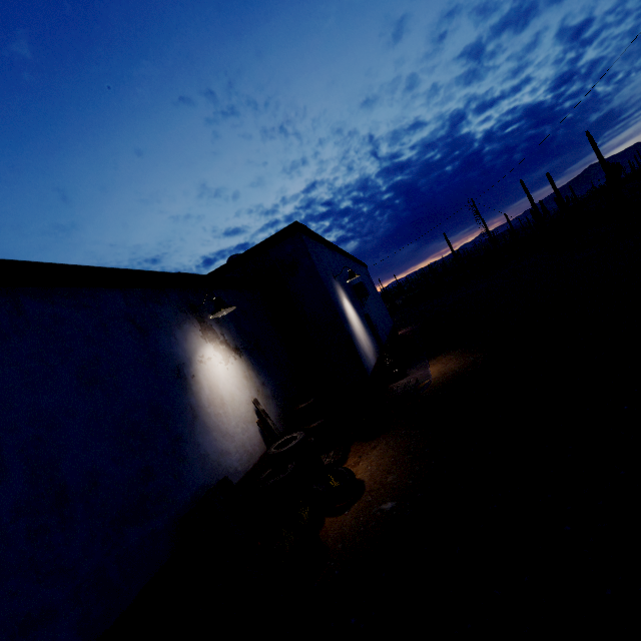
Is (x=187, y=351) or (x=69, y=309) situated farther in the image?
(x=187, y=351)

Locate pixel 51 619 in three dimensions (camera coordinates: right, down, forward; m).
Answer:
(-2.02, 2.24, 2.40)

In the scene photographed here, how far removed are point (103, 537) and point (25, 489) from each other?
81cm

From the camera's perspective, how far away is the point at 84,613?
8.48ft

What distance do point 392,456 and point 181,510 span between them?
305cm

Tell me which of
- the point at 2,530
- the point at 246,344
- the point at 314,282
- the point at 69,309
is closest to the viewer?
the point at 2,530

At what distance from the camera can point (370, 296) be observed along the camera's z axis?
15.6 metres

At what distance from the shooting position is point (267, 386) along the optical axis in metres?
6.64

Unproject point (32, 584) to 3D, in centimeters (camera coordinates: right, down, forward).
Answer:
(-215, 197, 239)

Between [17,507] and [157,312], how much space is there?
2.75 metres

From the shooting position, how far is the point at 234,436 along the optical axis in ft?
16.7

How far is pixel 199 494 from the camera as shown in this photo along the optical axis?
404cm

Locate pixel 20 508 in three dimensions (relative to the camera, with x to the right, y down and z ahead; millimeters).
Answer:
(-2356, 1475, 2518)

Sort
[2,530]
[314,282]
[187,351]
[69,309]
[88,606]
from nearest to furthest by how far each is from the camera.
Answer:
1. [2,530]
2. [88,606]
3. [69,309]
4. [187,351]
5. [314,282]

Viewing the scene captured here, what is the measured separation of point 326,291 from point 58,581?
257 inches

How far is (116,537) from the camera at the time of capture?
3.02 metres

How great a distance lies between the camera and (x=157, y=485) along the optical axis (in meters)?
3.60

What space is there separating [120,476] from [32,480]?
2.51 feet

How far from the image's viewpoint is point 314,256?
332 inches

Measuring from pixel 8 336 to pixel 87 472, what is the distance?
57.4 inches

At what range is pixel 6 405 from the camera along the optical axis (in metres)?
2.72

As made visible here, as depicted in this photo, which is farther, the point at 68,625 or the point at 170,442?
the point at 170,442

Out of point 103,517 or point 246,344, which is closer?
point 103,517
